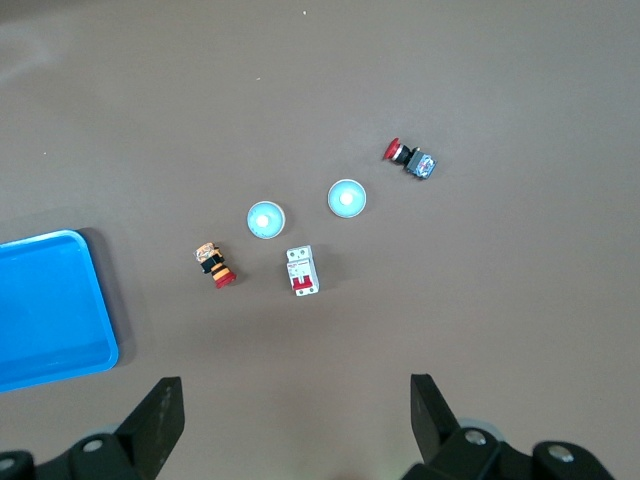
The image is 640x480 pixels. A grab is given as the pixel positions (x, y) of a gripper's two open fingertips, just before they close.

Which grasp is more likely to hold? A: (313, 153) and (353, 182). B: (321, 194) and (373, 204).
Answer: B

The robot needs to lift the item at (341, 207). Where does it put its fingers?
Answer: [[328, 183], [366, 213]]

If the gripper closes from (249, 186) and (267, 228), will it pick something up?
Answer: No

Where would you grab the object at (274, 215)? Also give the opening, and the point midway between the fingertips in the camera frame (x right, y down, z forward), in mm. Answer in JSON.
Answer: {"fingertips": [[260, 196], [274, 241]], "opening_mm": 81, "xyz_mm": [-93, -38, 662]}

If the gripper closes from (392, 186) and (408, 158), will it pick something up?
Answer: No

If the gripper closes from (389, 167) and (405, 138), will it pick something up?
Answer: Yes

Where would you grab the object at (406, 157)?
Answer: [[400, 174], [418, 144]]

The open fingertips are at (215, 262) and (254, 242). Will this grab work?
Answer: No

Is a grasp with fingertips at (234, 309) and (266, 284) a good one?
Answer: No

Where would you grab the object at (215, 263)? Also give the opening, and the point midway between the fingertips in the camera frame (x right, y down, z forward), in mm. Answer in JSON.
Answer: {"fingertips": [[200, 273], [230, 249]], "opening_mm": 71, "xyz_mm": [-187, 35, 678]}

